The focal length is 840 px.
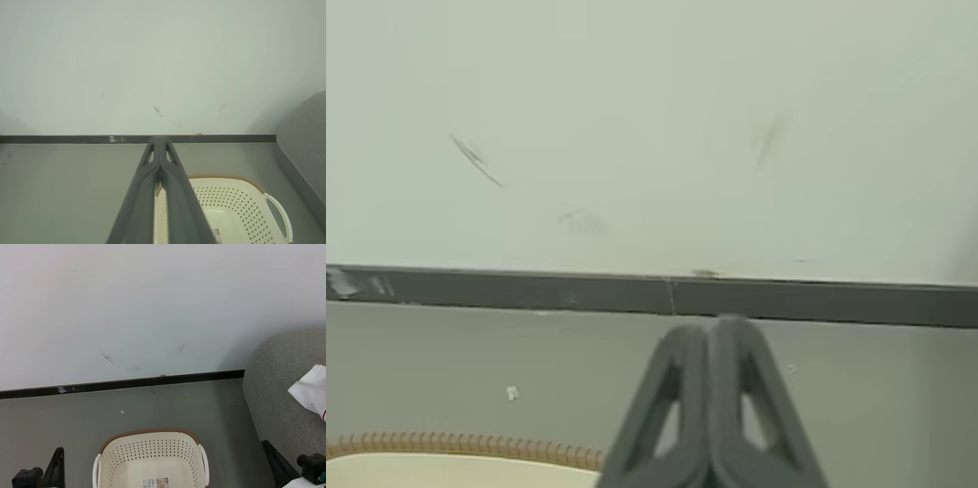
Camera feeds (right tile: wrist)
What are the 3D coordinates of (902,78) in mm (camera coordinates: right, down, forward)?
(173, -112, 577)

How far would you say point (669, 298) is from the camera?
762 mm

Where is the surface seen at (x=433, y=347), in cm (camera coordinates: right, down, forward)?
(-20.4, 9.8, 79.6)

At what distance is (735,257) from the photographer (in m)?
0.72

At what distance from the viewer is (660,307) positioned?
0.77m

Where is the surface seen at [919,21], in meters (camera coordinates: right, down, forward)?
(0.174, -0.144, 0.549)

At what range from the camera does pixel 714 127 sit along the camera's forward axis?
25.21 inches

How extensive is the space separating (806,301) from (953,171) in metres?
0.17

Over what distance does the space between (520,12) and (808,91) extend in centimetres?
21.4

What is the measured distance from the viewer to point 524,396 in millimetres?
726

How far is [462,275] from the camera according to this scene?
0.81 m

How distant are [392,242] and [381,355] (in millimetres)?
109

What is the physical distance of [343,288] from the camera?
2.833 feet

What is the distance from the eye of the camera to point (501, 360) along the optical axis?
2.514ft

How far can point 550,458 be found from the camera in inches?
18.79
